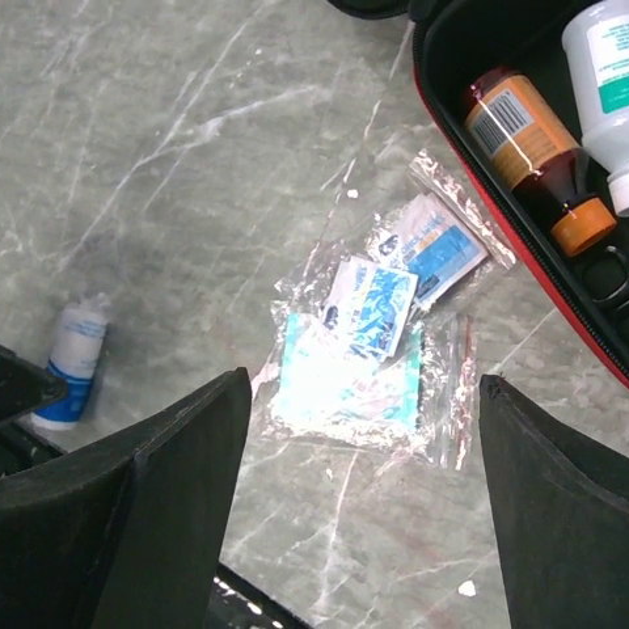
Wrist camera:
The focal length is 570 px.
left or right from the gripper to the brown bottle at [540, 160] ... right
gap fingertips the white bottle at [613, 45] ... 218mm
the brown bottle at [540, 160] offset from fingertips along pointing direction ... 151mm
